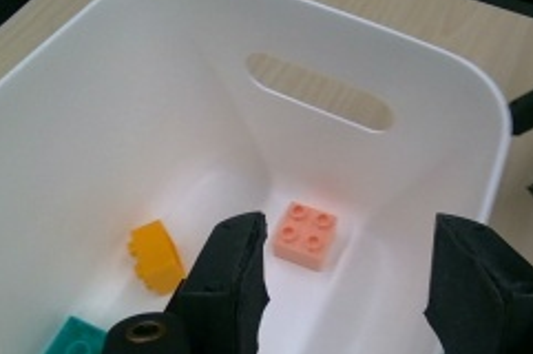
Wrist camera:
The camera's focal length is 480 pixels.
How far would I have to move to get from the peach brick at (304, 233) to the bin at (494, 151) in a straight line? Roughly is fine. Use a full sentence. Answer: The straight-line distance between the peach brick at (304, 233) and the bin at (494, 151) is 6 in.
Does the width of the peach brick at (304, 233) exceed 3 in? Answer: No.
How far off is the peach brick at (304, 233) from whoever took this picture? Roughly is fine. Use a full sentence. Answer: The peach brick at (304, 233) is at a depth of 12 in.
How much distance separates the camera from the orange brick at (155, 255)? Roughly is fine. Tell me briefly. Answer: The depth at the orange brick at (155, 255) is 11 in.
